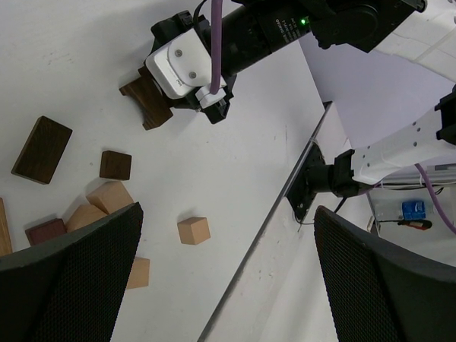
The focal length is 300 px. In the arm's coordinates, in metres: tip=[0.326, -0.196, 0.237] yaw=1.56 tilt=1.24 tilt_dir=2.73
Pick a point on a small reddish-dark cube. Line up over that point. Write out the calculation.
Small reddish-dark cube: at (52, 229)
Going straight down, the gripper lands at: (63, 216)
Error right in the picture ≈ -0.013 m
Error up in the picture ≈ -0.012 m
Picture right, in the arm's axes = (cos(yaw), sin(yaw)) = (cos(1.56), sin(1.56)) = (0.011, 1.000)
Picture up, in the arm's axes = (-sin(yaw), cos(yaw)) = (-1.000, 0.011)
Move = error right · picture right + error up · picture up = -0.013 · (0.011, 1.000) + (-0.012) · (-1.000, 0.011) = (0.012, -0.013) m
Goal = tip + move = (0.326, -0.196) + (0.012, -0.013) = (0.338, -0.209) m
Distance to move = √(0.012² + (-0.013)²) = 0.018 m
Lined up to begin with (within 0.02 m)? 0.018 < 0.02, so yes
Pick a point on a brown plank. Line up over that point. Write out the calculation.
Brown plank: at (37, 161)
Going straight down, the gripper lands at: (63, 216)
Error right in the picture ≈ -0.034 m
Error up in the picture ≈ 0.049 m
Picture right, in the arm's axes = (cos(yaw), sin(yaw)) = (cos(1.56), sin(1.56)) = (0.011, 1.000)
Picture up, in the arm's axes = (-sin(yaw), cos(yaw)) = (-1.000, 0.011)
Move = error right · picture right + error up · picture up = -0.034 · (0.011, 1.000) + 0.049 · (-1.000, 0.011) = (-0.049, -0.033) m
Goal = tip + move = (0.326, -0.196) + (-0.049, -0.033) = (0.277, -0.229) m
Distance to move = √((-0.049)² + (-0.033)²) = 0.059 m
Lined up to begin with (within 0.02 m)? 0.059 ≥ 0.02, so no
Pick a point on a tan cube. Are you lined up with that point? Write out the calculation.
Tan cube: at (194, 232)
Going straight down, the gripper lands at: (63, 216)
Error right in the picture ≈ 0.153 m
Error up in the picture ≈ -0.015 m
Picture right, in the arm's axes = (cos(yaw), sin(yaw)) = (cos(1.56), sin(1.56)) = (0.011, 1.000)
Picture up, in the arm's axes = (-sin(yaw), cos(yaw)) = (-1.000, 0.011)
Move = error right · picture right + error up · picture up = 0.153 · (0.011, 1.000) + (-0.015) · (-1.000, 0.011) = (0.017, 0.153) m
Goal = tip + move = (0.326, -0.196) + (0.017, 0.153) = (0.343, -0.043) m
Distance to move = √(0.017² + 0.153²) = 0.154 m
Lined up (within 0.02 m)? 0.154 ≥ 0.02, so no
